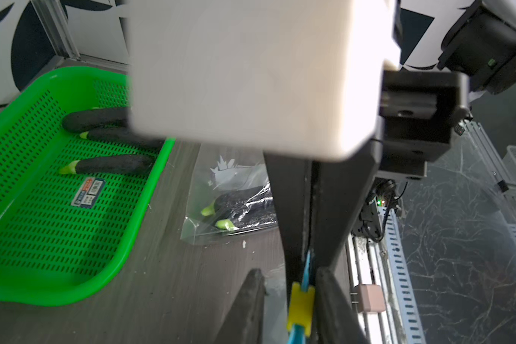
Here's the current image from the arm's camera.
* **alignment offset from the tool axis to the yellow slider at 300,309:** Right: 0.2 in, down: 0.2 in.
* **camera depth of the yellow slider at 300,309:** 3.7 in.
